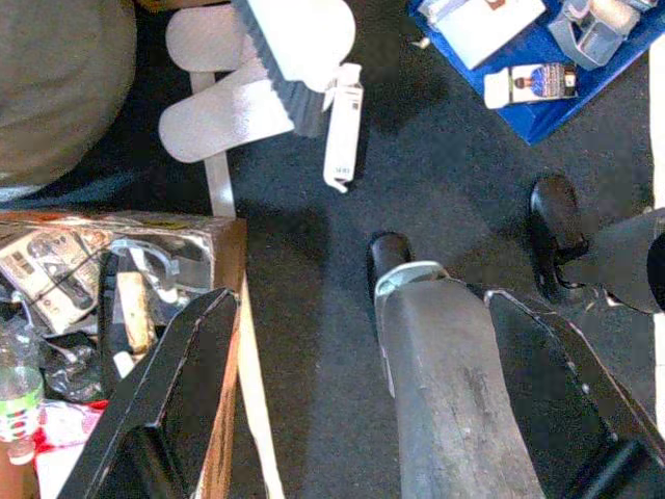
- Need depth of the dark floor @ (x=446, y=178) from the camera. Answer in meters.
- 0.62 m.
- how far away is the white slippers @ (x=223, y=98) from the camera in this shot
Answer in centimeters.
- 60 cm.
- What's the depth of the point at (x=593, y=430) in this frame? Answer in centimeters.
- 7 cm.
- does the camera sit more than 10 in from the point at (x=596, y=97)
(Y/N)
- Y.
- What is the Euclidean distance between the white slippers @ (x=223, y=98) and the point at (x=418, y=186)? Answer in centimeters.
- 31 cm.
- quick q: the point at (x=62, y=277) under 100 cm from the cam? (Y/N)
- Y.
